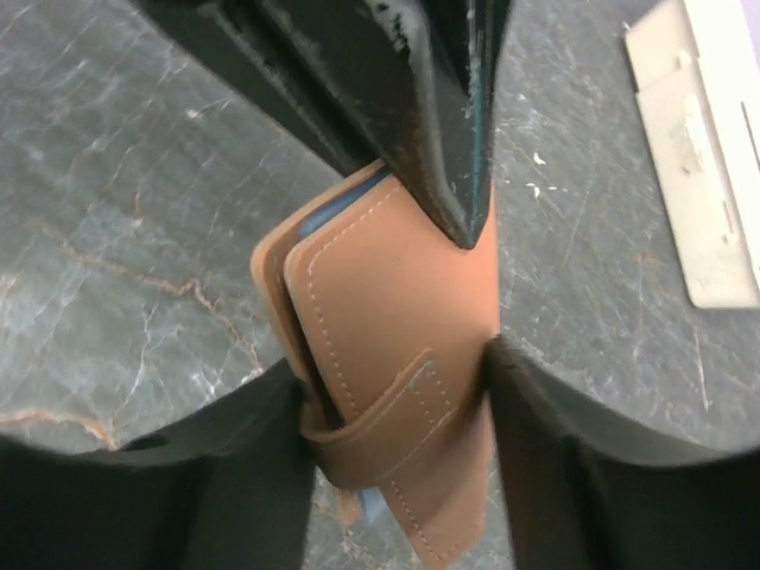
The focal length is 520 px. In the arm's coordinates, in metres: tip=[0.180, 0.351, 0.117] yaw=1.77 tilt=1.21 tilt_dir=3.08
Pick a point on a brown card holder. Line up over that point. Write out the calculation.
Brown card holder: at (381, 296)
Spot straight below the gripper: (406, 344)
Error right in the image ~ -0.028 m
Error up in the image ~ 0.005 m
Image right, in the arm's axes = (cos(yaw), sin(yaw)) = (cos(1.77), sin(1.77)) = (-0.198, 0.980)
Image up, in the arm's axes = (-sin(yaw), cos(yaw)) = (-0.980, -0.198)
Move = error right * image right + error up * image up = -0.028 * (-0.198, 0.980) + 0.005 * (-0.980, -0.198) = (0.001, -0.028) m
Target = tip + move = (0.180, 0.351) + (0.001, -0.028) = (0.181, 0.323) m
Distance to move = sqrt(0.001**2 + (-0.028)**2) = 0.028 m
Lined up before moving (within 0.02 m)? 0.028 >= 0.02, so no
